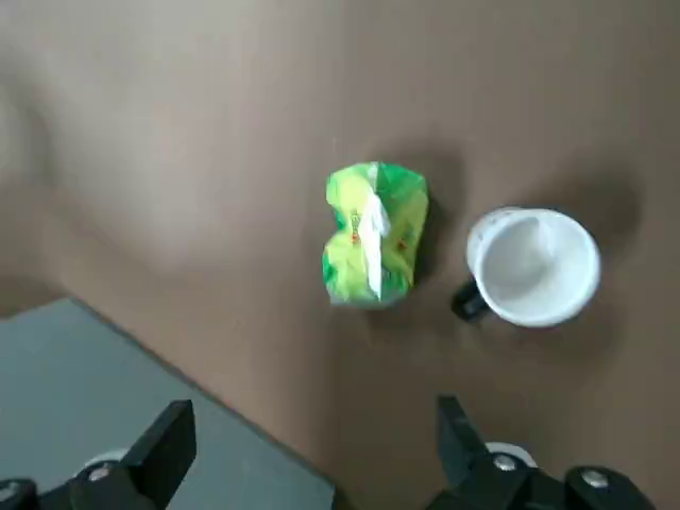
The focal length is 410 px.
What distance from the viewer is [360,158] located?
0.420 meters

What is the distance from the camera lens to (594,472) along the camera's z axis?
9.1 centimetres

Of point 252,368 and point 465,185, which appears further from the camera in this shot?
point 252,368

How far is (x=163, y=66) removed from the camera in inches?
17.03

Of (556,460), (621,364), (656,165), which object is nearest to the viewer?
(656,165)

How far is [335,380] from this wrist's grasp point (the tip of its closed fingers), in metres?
0.323

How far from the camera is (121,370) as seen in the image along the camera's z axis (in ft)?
1.447

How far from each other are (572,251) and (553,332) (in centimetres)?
10.4

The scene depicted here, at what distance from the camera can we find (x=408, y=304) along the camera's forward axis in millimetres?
439

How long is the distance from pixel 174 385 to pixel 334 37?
16.23 inches

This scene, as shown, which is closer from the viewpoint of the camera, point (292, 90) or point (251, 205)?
point (292, 90)

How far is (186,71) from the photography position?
0.430 meters

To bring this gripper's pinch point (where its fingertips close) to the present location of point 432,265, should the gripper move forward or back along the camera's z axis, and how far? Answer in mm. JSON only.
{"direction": "forward", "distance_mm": 272}

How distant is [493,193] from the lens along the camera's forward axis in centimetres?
40.6

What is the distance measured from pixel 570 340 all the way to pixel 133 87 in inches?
21.01

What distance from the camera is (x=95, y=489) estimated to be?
3.52 inches

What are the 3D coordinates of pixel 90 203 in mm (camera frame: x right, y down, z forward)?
(-291, -62, 474)

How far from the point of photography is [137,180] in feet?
1.511

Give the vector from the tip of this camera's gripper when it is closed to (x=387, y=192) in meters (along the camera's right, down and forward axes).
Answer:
(0.048, -0.110, 0.201)

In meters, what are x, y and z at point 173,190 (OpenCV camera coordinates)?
(-0.186, -0.074, 0.456)

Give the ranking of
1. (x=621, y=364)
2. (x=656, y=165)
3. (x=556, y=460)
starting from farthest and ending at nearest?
1. (x=556, y=460)
2. (x=621, y=364)
3. (x=656, y=165)

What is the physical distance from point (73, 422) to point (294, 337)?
21.8 centimetres

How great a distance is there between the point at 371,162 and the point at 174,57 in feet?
0.770

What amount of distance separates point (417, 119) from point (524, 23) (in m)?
0.126

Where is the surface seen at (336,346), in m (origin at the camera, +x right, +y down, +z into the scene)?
(-0.006, 0.100, 0.459)

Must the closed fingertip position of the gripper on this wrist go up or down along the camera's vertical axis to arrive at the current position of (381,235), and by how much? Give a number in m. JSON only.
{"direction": "up", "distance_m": 0.073}
